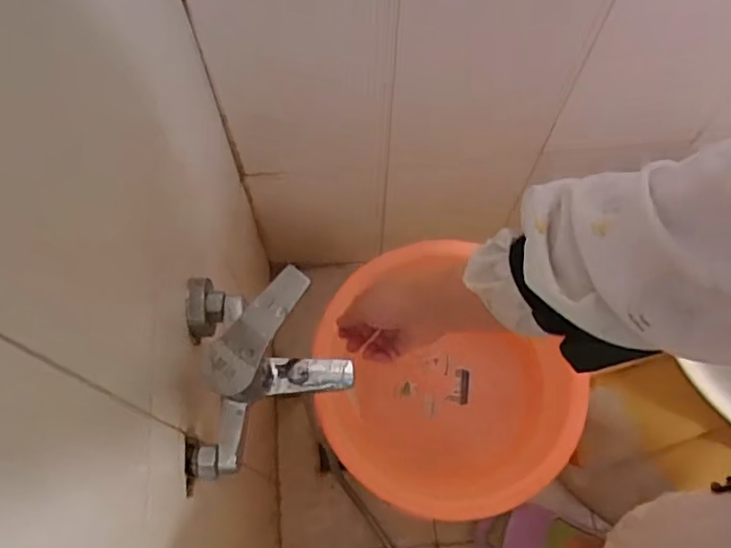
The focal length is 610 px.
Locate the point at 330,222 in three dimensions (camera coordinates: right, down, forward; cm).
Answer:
(-6.2, -8.9, 104.1)

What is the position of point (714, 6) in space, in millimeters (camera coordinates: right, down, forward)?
(394, -303, 704)

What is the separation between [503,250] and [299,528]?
2.726 ft

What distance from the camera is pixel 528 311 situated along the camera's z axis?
1.389ft

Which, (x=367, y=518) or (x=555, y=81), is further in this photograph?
(x=367, y=518)

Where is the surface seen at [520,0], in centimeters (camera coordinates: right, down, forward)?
(17.5, -31.0, 69.4)

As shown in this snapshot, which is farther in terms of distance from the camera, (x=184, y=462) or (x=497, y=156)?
(x=497, y=156)

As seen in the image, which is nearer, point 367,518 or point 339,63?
point 339,63

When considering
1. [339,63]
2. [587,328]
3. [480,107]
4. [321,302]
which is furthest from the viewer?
[321,302]

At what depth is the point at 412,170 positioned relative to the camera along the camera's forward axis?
954 millimetres

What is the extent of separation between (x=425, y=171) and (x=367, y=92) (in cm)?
18.5

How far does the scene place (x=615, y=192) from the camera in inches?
14.56

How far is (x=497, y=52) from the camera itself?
2.536ft

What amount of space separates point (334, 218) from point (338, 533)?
56.3cm

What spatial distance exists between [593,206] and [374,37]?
453 millimetres

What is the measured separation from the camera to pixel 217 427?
58.5 centimetres

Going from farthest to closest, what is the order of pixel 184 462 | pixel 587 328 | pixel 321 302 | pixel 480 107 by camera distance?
pixel 321 302, pixel 480 107, pixel 184 462, pixel 587 328

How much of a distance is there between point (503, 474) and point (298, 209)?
20.36 inches

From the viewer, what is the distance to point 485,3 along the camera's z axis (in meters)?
0.694

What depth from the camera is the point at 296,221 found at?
3.408 feet

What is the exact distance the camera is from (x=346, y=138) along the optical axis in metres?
0.887

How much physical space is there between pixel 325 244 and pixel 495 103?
0.397 metres

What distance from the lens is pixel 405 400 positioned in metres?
0.874
